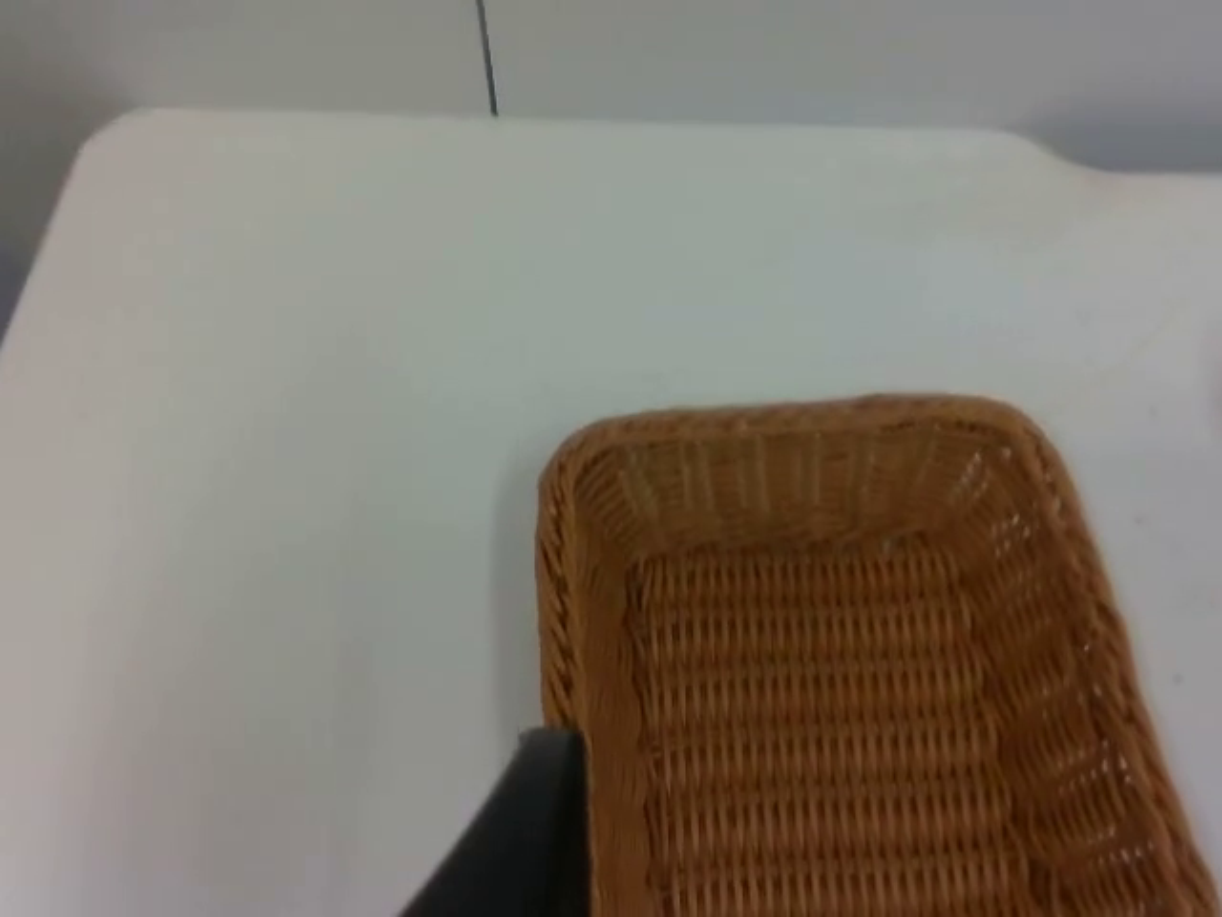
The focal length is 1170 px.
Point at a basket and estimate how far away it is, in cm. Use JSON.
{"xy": [802, 423], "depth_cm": 44.4}
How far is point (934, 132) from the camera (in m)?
0.620
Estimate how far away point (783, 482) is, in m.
0.464
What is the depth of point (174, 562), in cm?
48.2
